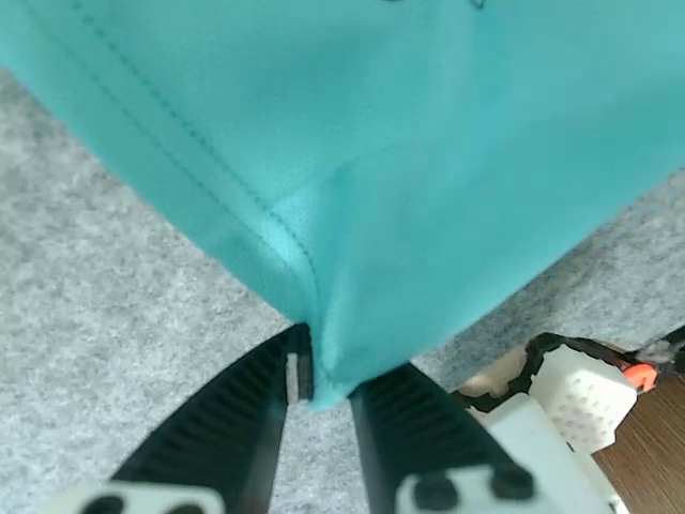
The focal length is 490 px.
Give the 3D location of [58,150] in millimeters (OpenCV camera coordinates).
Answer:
(-59, -22, 105)

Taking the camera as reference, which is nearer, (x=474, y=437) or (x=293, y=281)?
(x=474, y=437)

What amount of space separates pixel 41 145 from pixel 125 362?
81 millimetres

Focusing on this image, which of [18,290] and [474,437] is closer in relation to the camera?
[474,437]

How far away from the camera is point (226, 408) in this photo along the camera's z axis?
99mm

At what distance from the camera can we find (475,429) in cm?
9.3

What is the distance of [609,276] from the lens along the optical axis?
19.8cm

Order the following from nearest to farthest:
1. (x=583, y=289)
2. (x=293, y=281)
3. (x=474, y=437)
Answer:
(x=474, y=437) < (x=293, y=281) < (x=583, y=289)

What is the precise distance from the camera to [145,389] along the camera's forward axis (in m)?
0.17

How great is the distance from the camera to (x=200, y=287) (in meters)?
0.14

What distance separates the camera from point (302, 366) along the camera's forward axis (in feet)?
0.39

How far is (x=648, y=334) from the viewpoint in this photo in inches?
9.06

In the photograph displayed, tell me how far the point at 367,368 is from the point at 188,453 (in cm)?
4.9

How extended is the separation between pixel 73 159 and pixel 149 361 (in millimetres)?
80

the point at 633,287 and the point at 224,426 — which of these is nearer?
the point at 224,426

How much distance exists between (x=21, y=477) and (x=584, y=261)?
0.23 m

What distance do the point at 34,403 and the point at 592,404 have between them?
208mm

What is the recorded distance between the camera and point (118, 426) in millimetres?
183

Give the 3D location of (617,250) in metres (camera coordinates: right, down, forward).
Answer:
(0.109, -0.001, 0.189)

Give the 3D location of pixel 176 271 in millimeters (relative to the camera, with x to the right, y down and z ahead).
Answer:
(-44, 5, 138)

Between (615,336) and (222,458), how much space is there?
207 mm

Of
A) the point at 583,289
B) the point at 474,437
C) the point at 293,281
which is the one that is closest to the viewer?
the point at 474,437

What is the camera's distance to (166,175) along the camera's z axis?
0.11 metres
